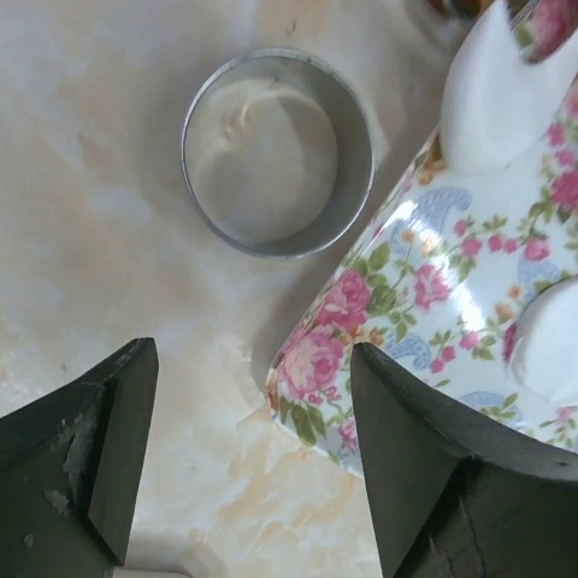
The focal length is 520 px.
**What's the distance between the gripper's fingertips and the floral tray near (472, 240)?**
5.2 in

